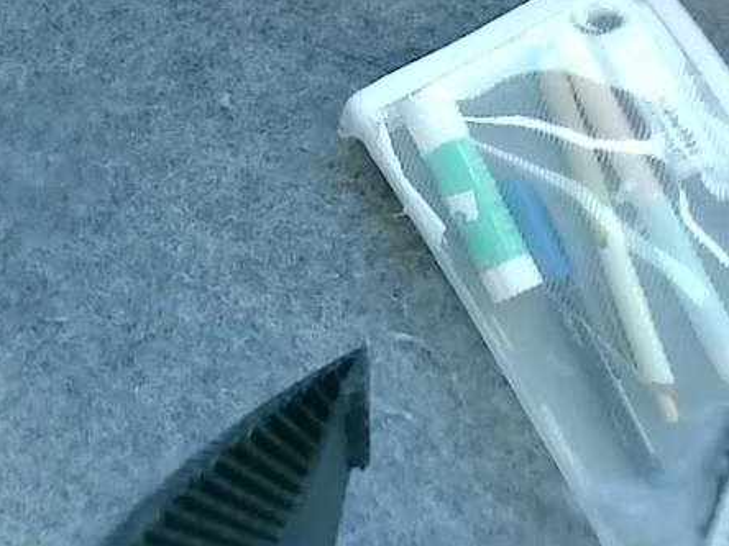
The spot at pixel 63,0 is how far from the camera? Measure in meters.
Roughly 0.315m from the viewpoint.

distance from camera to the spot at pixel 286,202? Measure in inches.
I'd say 11.6in.

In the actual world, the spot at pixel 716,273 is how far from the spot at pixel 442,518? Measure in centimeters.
13.5cm

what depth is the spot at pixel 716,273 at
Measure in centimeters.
About 26.8cm.

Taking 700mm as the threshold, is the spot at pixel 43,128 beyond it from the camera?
Nope.

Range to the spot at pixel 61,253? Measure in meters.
Roughly 0.304m from the viewpoint.

